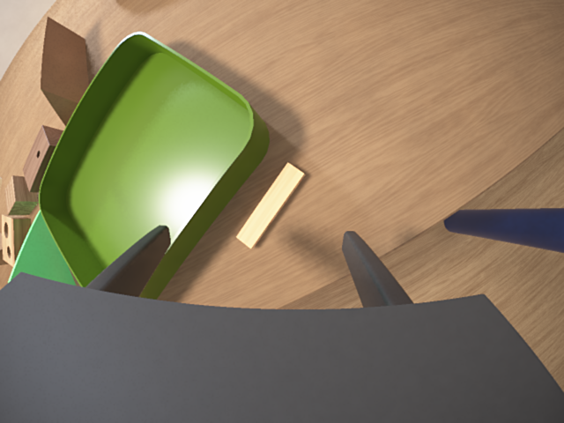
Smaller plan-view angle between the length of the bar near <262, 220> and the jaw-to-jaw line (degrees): 56
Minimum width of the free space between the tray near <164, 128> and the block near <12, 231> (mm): 125
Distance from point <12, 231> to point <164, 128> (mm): 315
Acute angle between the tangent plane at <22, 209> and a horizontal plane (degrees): 90
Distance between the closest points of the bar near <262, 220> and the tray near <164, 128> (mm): 20
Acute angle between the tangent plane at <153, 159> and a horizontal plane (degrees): 0
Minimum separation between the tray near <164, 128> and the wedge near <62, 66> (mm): 34
